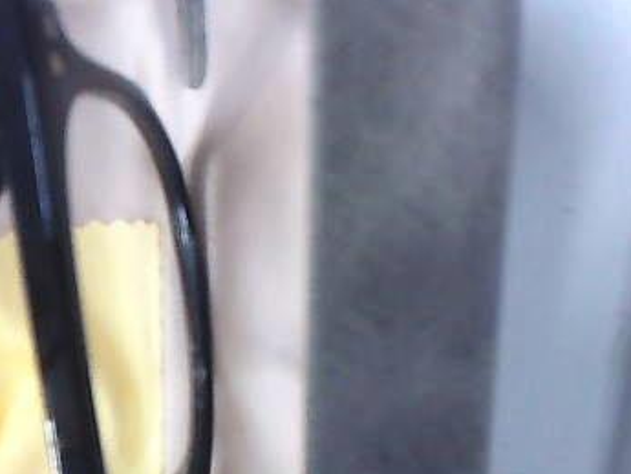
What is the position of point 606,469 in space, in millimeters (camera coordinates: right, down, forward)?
(38, 31, 113)

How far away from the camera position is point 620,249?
107 millimetres

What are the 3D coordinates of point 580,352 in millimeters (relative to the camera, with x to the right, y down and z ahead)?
(34, 15, 111)

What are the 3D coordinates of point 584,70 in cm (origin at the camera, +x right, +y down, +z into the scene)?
(3.2, -2.0, 10.4)

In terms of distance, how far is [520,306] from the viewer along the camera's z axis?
11.3 cm

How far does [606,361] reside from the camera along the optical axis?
0.361ft

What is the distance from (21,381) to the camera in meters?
0.121

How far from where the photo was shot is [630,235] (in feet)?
0.347

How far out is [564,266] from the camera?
110mm

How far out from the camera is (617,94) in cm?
10.3

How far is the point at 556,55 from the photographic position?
10.5 centimetres

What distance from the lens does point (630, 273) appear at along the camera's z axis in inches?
4.20
